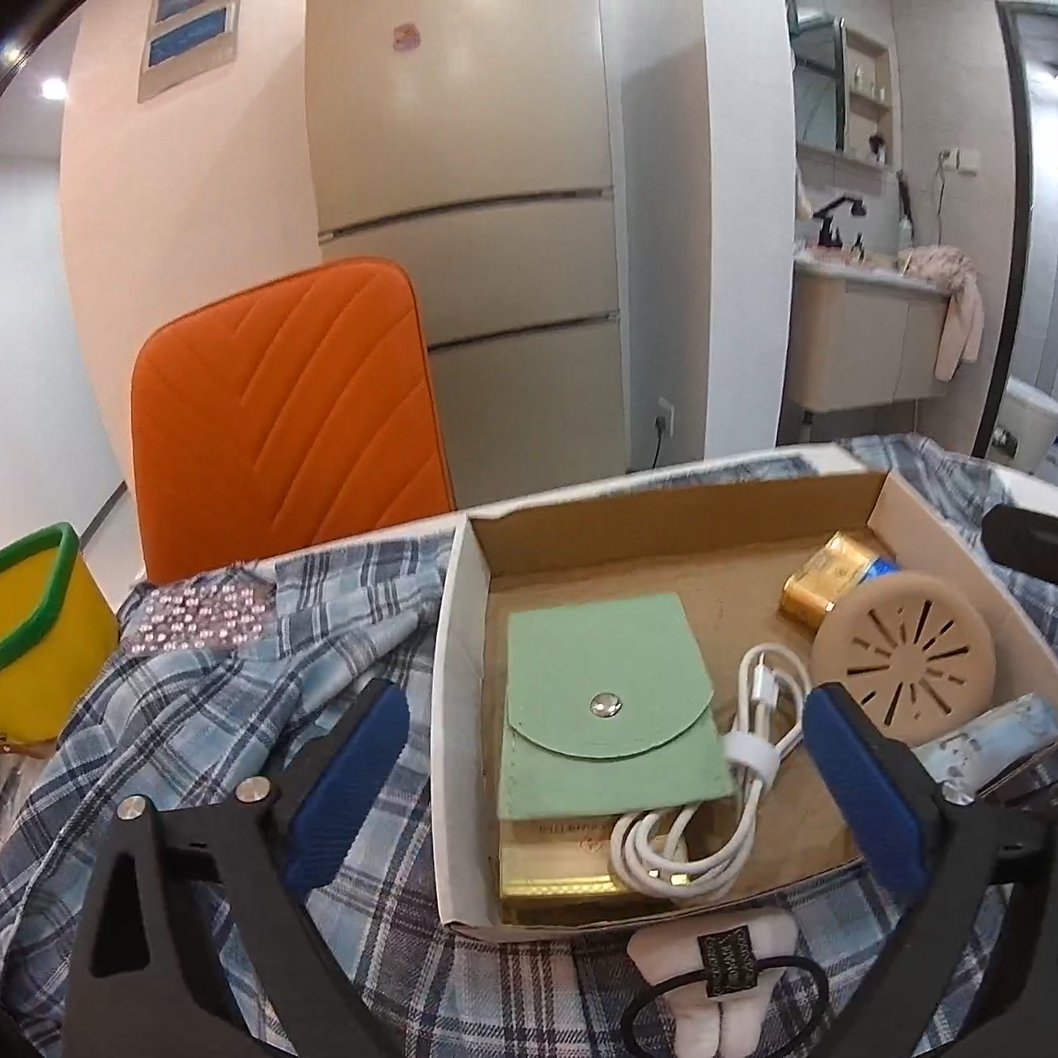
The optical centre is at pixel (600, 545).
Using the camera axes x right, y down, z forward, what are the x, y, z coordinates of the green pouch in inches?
(-0.3, 2.6, 5.7)

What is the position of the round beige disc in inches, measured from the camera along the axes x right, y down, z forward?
(4.8, 1.5, 6.8)

